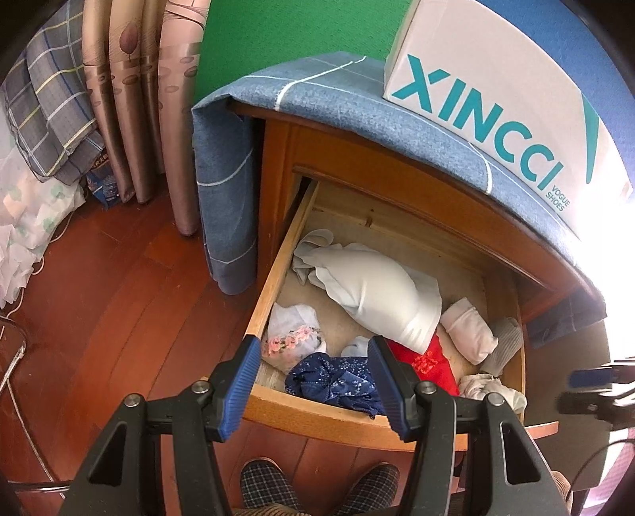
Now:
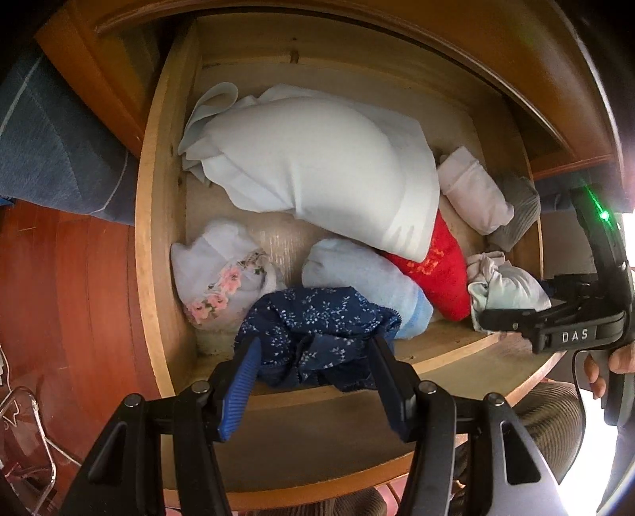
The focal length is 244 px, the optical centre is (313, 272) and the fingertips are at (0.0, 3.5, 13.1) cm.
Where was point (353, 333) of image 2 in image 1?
[367, 378]
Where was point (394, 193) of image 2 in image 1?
[410, 311]
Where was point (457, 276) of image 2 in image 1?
[446, 379]
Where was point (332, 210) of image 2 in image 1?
[378, 311]
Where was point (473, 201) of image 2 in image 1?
[467, 335]
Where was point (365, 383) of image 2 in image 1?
[370, 410]
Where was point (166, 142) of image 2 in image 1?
[293, 247]
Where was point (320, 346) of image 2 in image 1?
[347, 378]
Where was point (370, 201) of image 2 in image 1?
[399, 311]
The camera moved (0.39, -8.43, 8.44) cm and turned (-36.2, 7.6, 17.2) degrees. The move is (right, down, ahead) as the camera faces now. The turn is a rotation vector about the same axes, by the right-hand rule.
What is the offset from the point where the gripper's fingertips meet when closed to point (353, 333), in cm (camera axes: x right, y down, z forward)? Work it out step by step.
Same point in image 1: (367, 378)
Lens distortion: too large to triangulate
Depth by eye ≈ 12.9 cm
Right of the camera = (x − centre x) × depth / focal length = (353 − 313) × 12.9 / 244 = 2.1 cm
Down from the camera = (y − centre y) × depth / focal length = (333 − 272) × 12.9 / 244 = 3.2 cm
From the fingertips = (right, down, depth) − fingertips = (2.1, 3.2, 12.9) − (0.0, 3.5, 13.1) = (2.1, -0.3, -0.2) cm
Between the fingers? maybe
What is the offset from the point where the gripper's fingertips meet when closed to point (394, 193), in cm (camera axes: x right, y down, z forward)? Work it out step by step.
Same point in image 1: (410, 311)
Lens distortion: too large to triangulate
Depth by eye ≈ 12.3 cm
Right of the camera ≈ 4.4 cm
Down from the camera ≈ -4.3 cm
From the fingertips = (right, down, depth) − fingertips = (4.4, -4.3, 12.3) − (0.0, 3.5, 13.1) = (4.4, -7.8, -0.8) cm
Between the fingers? no
